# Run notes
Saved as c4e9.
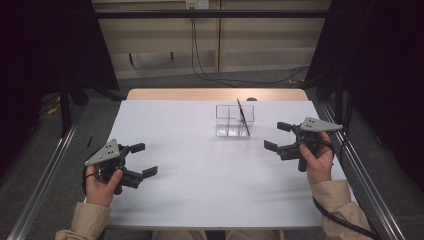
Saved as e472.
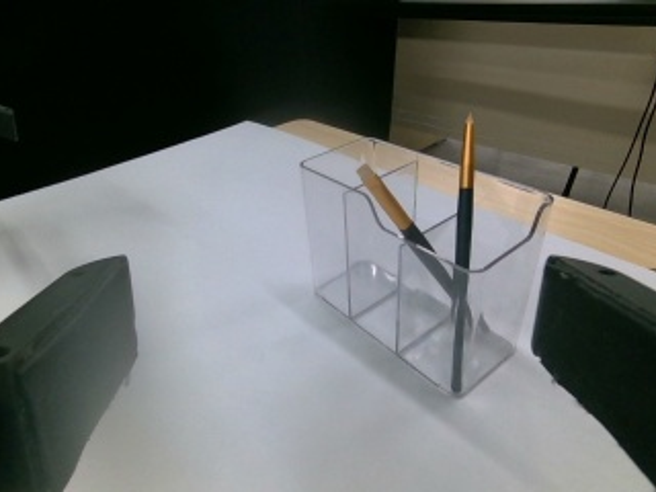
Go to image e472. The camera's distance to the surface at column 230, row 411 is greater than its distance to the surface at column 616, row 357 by 172 mm.
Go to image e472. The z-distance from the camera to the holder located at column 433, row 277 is 212 mm.
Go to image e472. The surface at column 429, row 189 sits 273 mm from the camera.
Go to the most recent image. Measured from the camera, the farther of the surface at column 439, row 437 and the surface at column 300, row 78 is the surface at column 300, row 78.
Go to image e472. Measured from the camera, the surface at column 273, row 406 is 242 mm away.
